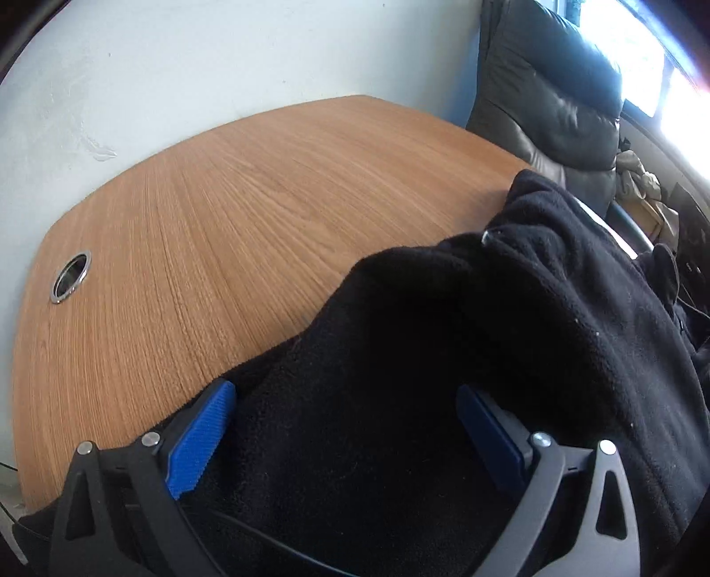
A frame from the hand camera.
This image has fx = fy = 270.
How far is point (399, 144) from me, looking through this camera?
333 mm
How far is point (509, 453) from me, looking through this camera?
64 mm
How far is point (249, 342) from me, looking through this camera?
164 mm
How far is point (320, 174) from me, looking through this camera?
274 mm
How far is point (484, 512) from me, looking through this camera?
93 mm
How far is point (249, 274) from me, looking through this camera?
195 mm
